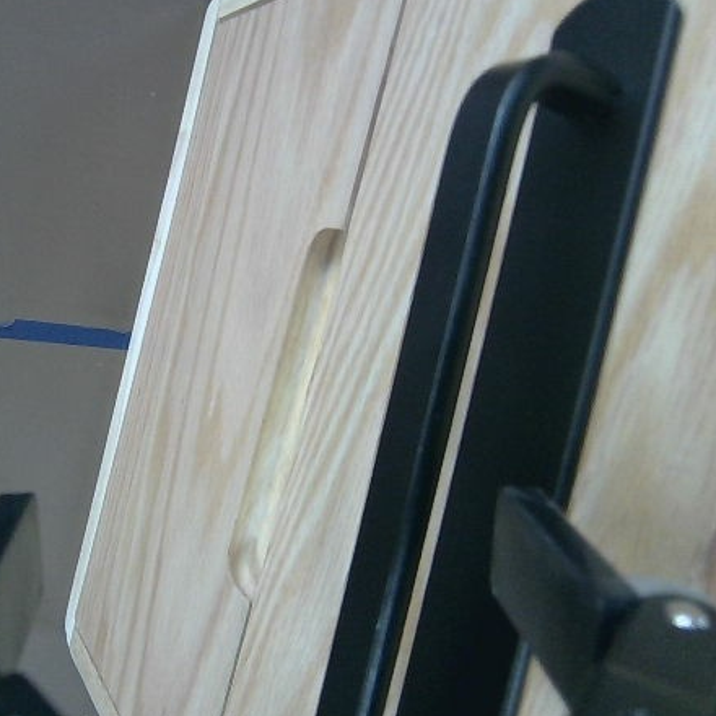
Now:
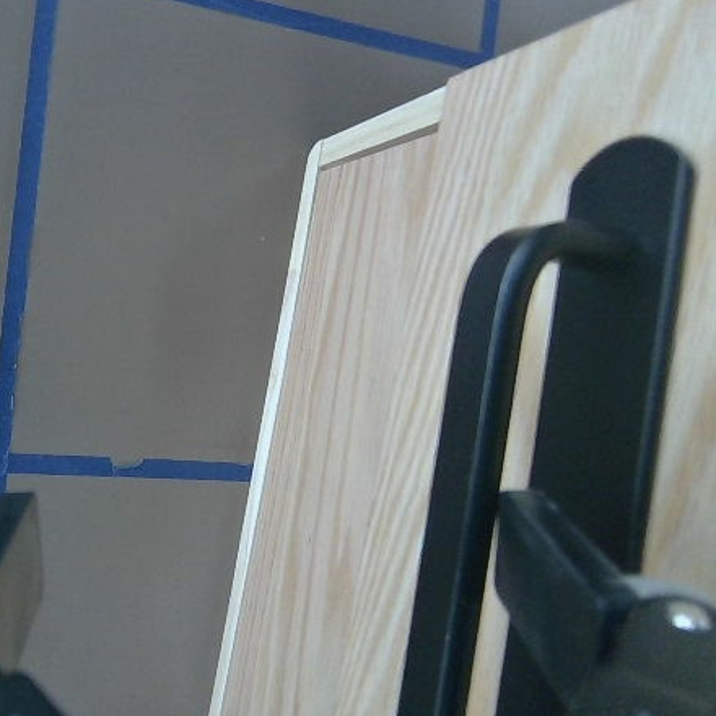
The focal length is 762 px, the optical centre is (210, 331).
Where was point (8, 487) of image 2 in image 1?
out of view
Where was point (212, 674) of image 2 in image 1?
[79, 539]
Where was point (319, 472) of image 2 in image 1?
[196, 333]
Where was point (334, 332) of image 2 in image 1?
[220, 191]
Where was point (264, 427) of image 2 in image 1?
[144, 293]
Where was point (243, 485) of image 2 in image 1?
[118, 352]
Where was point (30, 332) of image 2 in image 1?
out of view
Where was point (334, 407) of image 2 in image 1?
[215, 267]
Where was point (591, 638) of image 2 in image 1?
on the gripper
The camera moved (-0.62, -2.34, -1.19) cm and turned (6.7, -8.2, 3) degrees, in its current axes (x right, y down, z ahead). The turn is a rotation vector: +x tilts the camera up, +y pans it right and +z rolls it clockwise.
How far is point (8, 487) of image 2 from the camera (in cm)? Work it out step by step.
In image 1: out of view, so can't triangulate
Depth ≈ 36.4 cm
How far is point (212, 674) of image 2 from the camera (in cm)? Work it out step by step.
In image 1: (79, 539)
Lens distortion: small
With the camera's turn undone = (79, 539) rotated by (-6.7, 8.2, -3) degrees = (200, 639)
Parallax in y = 639 − 674 = -35 px
Pixels from centre = 639 − 331 = 308 px
Depth = (focal length × move down − pixels from centre × move ahead) / parallax = (762 × (-2.34) − 308 × (-1.19)) / (-35) = (-1783.08 − (-366.52)) / (-35) = -1416.56 / (-35) = 40.5 cm
